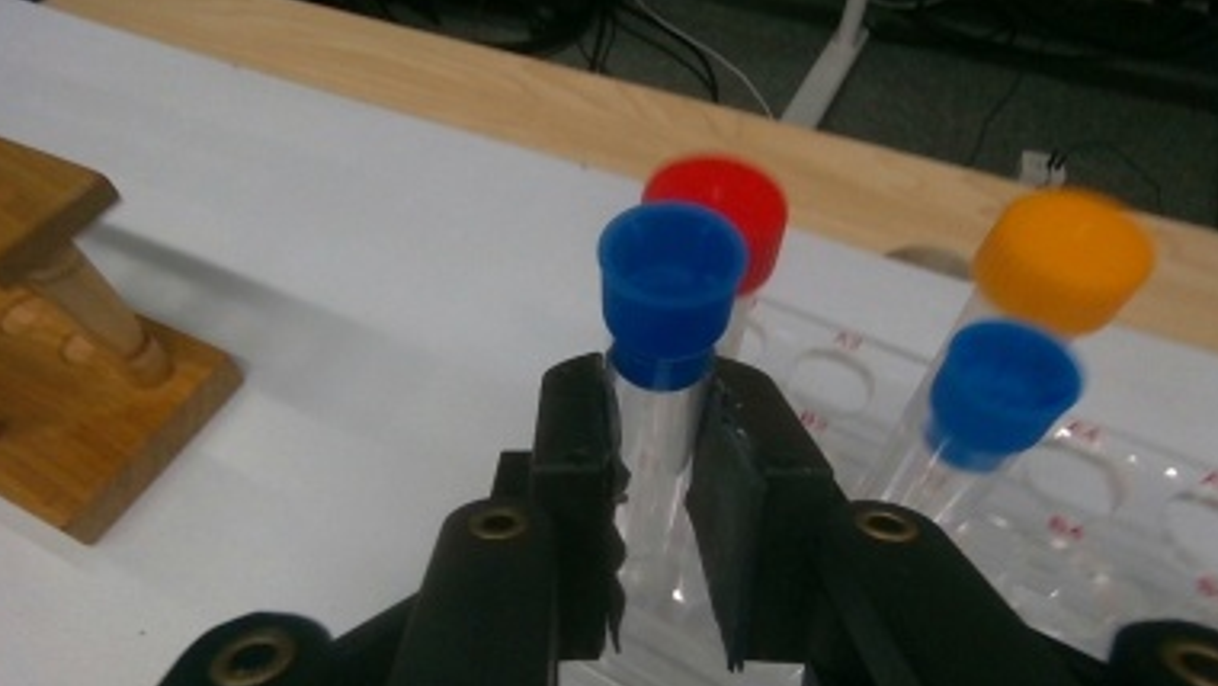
For my lab report, what is the width of the orange-capped tube at <1062, 258>? Answer in cm.
Answer: 2.3
Can you tell me whether the empty wooden rack or the red-capped tube at <738, 203> is closer to the camera?
Answer: red-capped tube
Which is more close to camera, the blue-capped tube at <668, 299> or the orange-capped tube at <1062, 258>?
Answer: blue-capped tube
